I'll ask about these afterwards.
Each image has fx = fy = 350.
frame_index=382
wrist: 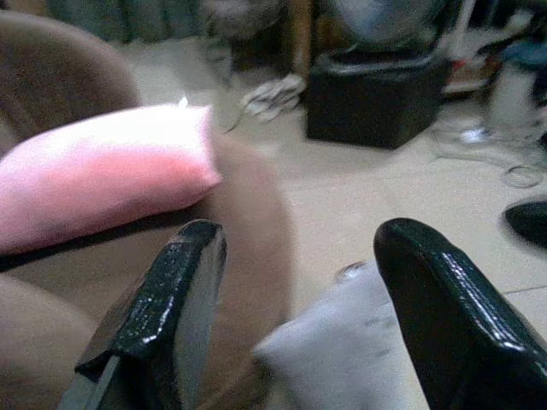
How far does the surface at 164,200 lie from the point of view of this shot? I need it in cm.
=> 50.8 cm
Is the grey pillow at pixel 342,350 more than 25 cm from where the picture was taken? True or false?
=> True
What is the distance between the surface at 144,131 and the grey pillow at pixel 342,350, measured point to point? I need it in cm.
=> 42.2 cm
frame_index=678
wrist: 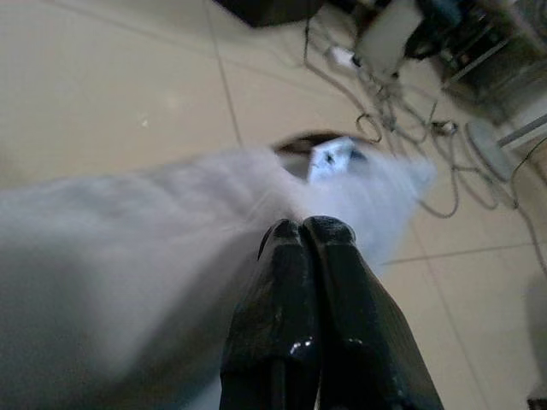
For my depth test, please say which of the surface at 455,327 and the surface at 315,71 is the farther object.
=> The surface at 315,71
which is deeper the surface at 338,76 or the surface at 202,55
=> The surface at 338,76
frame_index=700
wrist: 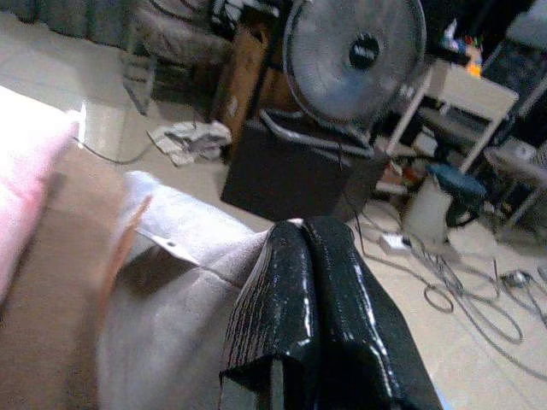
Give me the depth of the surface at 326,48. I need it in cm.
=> 102.0 cm
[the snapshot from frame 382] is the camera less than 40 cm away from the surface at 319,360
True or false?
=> False
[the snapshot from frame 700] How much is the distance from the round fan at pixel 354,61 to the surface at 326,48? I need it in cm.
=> 9.4 cm
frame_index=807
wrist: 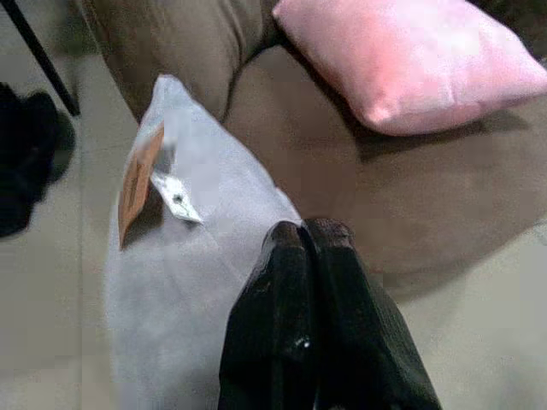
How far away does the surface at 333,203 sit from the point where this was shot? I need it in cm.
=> 47.6 cm
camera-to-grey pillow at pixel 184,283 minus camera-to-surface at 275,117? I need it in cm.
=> -44.0 cm
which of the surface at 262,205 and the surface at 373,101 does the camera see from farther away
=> The surface at 373,101
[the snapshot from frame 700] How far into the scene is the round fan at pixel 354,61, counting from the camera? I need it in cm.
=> 104.1 cm
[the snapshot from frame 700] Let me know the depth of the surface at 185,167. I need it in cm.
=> 136.2 cm
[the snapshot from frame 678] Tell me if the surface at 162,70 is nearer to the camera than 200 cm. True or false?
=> True
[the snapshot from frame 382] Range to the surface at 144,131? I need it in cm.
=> 50.7 cm
